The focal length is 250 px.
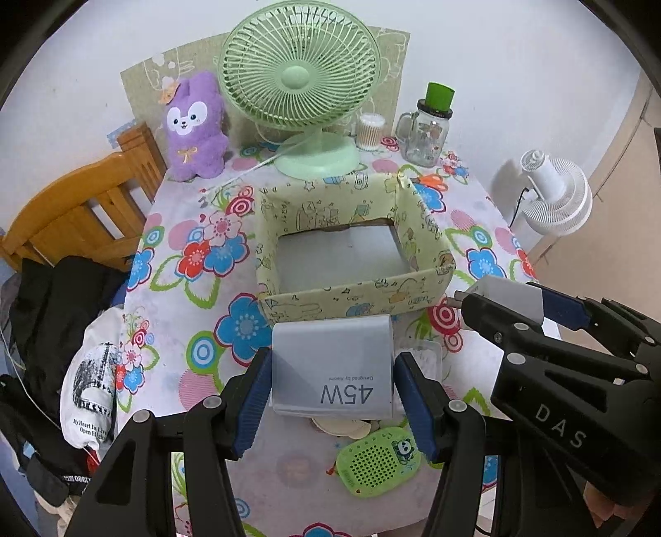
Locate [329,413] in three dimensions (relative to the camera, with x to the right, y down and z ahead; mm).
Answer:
(-2, 55, 102)

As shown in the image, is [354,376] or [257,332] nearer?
[354,376]

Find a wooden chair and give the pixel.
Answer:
(83, 207)

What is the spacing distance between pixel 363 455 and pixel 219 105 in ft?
1.938

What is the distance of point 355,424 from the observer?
24.6cm

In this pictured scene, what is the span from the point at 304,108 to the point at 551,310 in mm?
353

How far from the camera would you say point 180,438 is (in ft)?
0.197

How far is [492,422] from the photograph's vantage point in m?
0.065

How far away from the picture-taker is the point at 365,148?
1.622ft

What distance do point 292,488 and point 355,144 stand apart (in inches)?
24.83

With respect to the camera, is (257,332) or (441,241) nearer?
(441,241)

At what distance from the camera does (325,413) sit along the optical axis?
0.102 metres

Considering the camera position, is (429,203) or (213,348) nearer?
(213,348)

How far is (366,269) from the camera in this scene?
342 mm

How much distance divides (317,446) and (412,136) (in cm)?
54.9

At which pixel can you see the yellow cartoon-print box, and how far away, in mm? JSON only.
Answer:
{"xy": [355, 295], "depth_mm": 231}

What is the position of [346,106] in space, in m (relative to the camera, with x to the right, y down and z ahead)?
(0.020, -0.262, 0.297)

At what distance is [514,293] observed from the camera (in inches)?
4.71

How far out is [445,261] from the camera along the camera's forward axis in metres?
0.249
